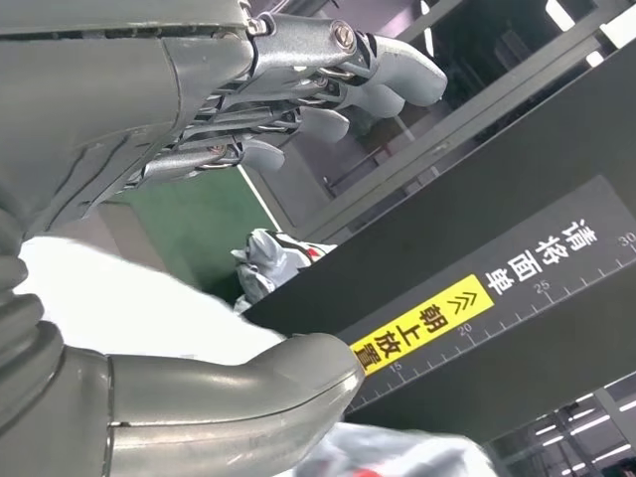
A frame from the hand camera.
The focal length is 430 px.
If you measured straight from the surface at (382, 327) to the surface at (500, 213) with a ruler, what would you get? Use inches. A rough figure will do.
About 4 inches.

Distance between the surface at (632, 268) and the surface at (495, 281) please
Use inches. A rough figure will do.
Roughly 3 inches in a straight line.

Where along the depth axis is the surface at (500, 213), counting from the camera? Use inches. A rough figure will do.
10 inches from the camera.

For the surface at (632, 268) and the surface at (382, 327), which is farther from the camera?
The surface at (382, 327) lies farther out.

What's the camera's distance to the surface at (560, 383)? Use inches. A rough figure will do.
I'd estimate 10 inches.

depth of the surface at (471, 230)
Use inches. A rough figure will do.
That's 10 inches.

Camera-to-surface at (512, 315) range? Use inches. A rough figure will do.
I'd say 10 inches.

